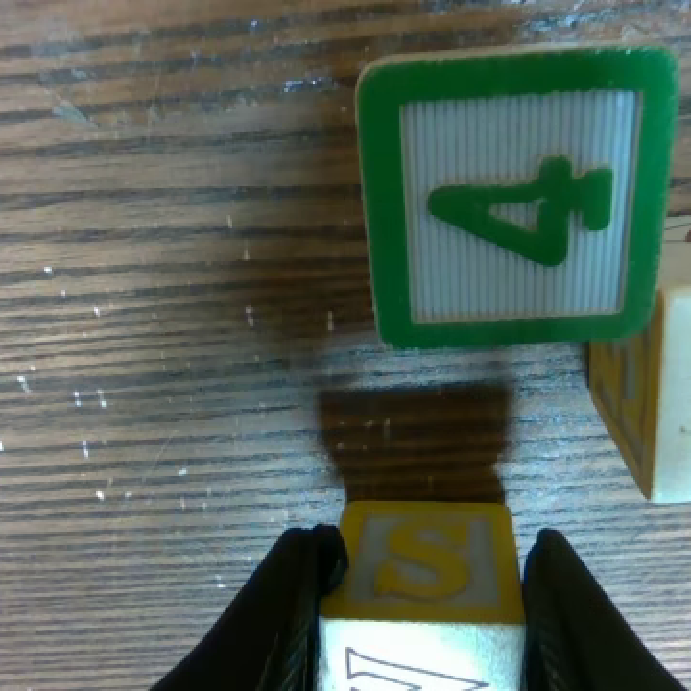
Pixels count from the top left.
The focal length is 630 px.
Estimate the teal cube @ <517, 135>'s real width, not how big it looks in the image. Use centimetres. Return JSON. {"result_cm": 2.9}
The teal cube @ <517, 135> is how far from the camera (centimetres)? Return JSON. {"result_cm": 5.9}
